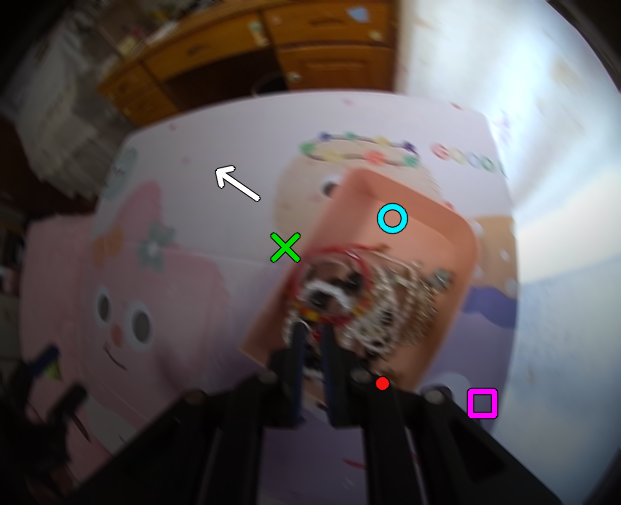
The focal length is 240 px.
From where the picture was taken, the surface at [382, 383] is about 6.8 cm away.
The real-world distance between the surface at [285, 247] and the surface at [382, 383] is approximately 17.6 cm.
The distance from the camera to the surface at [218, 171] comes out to 26.2 cm.
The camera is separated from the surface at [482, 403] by 16.4 cm.
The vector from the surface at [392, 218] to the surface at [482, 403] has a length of 21.5 cm.
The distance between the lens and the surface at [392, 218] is 21.3 cm.
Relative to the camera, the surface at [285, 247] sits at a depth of 22.8 cm.
